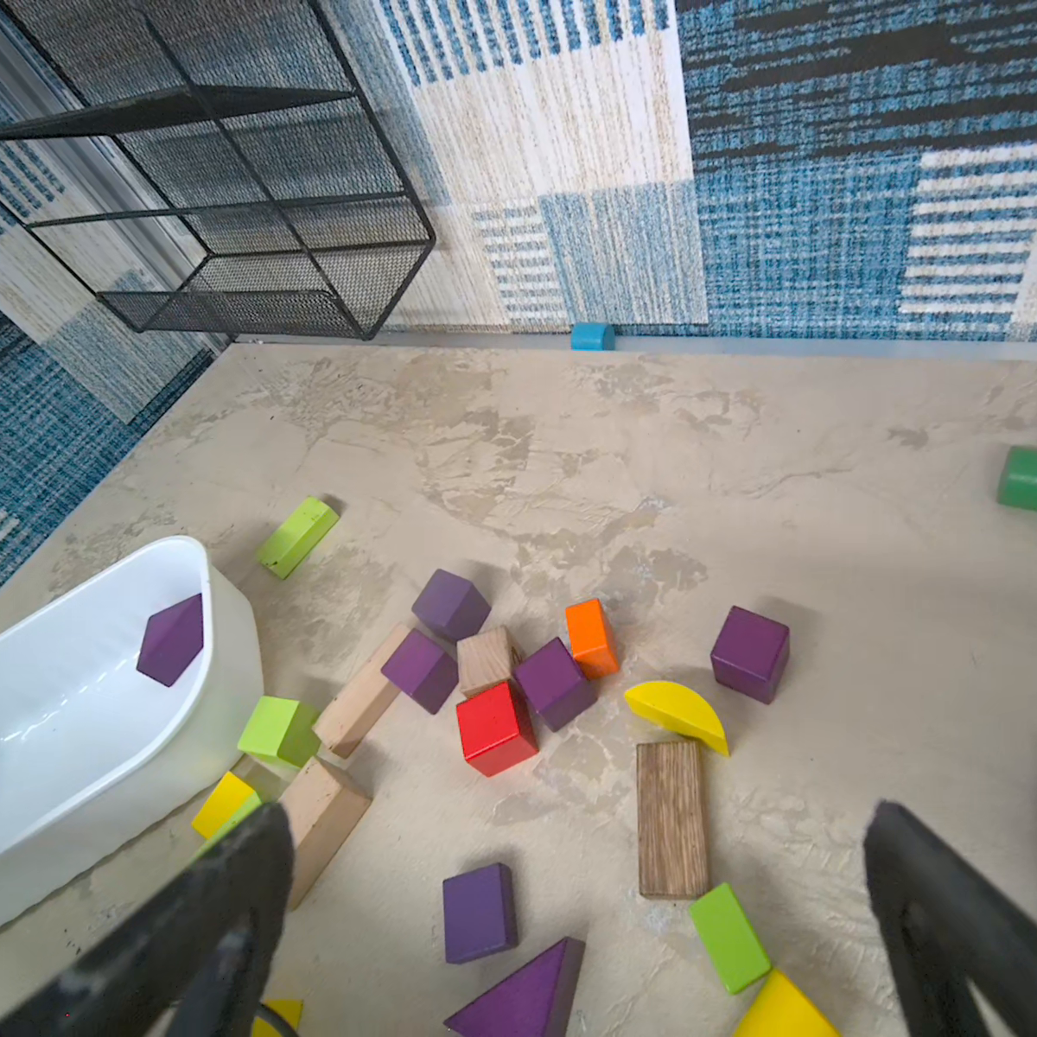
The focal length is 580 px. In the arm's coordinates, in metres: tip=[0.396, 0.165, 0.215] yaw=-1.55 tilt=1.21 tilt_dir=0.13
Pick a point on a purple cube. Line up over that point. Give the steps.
Purple cube: pixel (754, 642)
Going straight down, the gripper lands at: (716, 982)
Error right in the image: about 0.040 m
Error up in the image: about 0.120 m
Image right, in the arm's axes = (cos(yaw), sin(yaw)) = (cos(-1.55), sin(-1.55)) = (0.021, -1.000)
Image up, in the arm's axes = (-sin(yaw), cos(yaw)) = (1.000, 0.021)
Move = error right * image right + error up * image up = 0.040 * (0.021, -1.000) + 0.120 * (1.000, 0.021) = (0.121, -0.037) m
New position = tip + move = (0.396, 0.165) + (0.121, -0.037) = (0.517, 0.128) m
Distance to move = sqrt(0.121^2 + (-0.037)^2) = 0.127 m
Lined up before moving (within 0.02 m)? 0.127 >= 0.02, so no
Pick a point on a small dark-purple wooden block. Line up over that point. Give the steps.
Small dark-purple wooden block: pixel (172, 642)
Going straight down, the gripper lands at: (716, 982)
Error right in the image: about -0.347 m
Error up in the image: about 0.182 m
Image right, in the arm's axes = (cos(yaw), sin(yaw)) = (cos(-1.55), sin(-1.55)) = (0.021, -1.000)
Image up, in the arm's axes = (-sin(yaw), cos(yaw)) = (1.000, 0.021)
Move = error right * image right + error up * image up = -0.347 * (0.021, -1.000) + 0.182 * (1.000, 0.021) = (0.175, 0.351) m
New position = tip + move = (0.396, 0.165) + (0.175, 0.351) = (0.571, 0.516) m
Distance to move = sqrt(0.175^2 + 0.351^2) = 0.392 m
Lined up before moving (within 0.02 m)? 0.392 >= 0.02, so no
